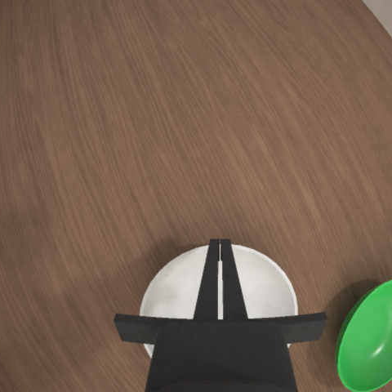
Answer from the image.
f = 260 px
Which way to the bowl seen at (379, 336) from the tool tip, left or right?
The answer is right.
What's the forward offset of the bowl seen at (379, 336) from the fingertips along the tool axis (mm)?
Looks like 18 mm.
